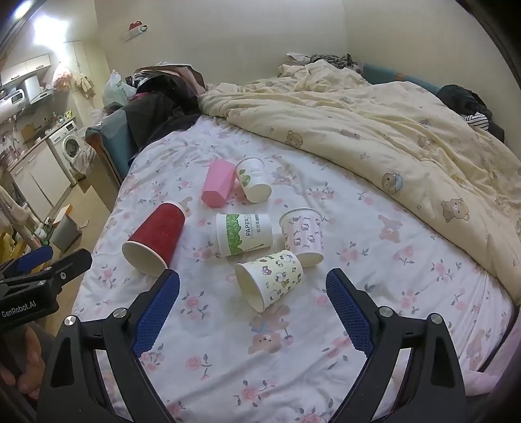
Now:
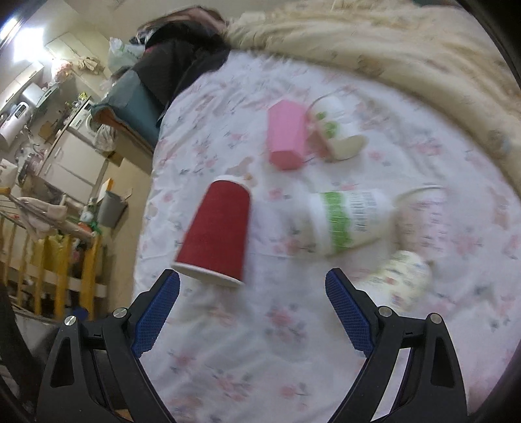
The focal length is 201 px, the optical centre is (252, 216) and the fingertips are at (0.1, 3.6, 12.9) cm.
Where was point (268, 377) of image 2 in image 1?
[178, 349]
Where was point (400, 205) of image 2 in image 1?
[282, 223]
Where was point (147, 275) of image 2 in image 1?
[98, 265]
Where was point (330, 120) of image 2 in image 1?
[247, 174]
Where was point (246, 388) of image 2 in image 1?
[159, 357]
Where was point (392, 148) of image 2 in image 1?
[294, 196]
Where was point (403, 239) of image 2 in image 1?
[284, 246]
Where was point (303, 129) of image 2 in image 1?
[230, 181]
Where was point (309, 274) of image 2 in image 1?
[214, 271]
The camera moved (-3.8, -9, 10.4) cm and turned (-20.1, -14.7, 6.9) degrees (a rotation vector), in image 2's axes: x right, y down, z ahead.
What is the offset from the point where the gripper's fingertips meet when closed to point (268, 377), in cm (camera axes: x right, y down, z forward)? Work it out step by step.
In image 1: (178, 349)
Lens distortion: too large to triangulate
Depth by eye ≈ 18.0 cm
Right of the camera ≈ 1.8 cm
Down from the camera ≈ 19.1 cm
Offset = (right, down, depth) − fingertips = (1.8, 19.1, 18.0) − (0.1, 3.6, 12.9) = (1.7, 15.5, 5.1) cm
Between the fingers? no
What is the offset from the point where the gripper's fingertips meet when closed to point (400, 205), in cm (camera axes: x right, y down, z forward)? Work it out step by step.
In image 1: (282, 223)
Lens distortion: noticeable, but triangulation still works here
Corrected for the turn = (282, 223) rotated by (20.1, 14.7, -6.9) degrees = (338, 140)
Parallax in y = 140 − 205 = -65 px
Pixels from centre = 140 − 216 = -76 px
Depth = (focal length × move down − pixels from centre × move ahead) ÷ parallax = (201 × (-9) − (-76) × 10.4) ÷ (-65) = (-1809 − (-790.4)) ÷ (-65) = -1018.6 ÷ (-65) = 15.7 cm
Right of the camera ≈ 14.4 cm
Down from the camera ≈ -1.1 cm
Offset = (right, down, depth) − fingertips = (14.4, -1.1, 15.7) − (0.1, 3.6, 12.9) = (14.3, -4.7, 2.8) cm
Between the fingers? no
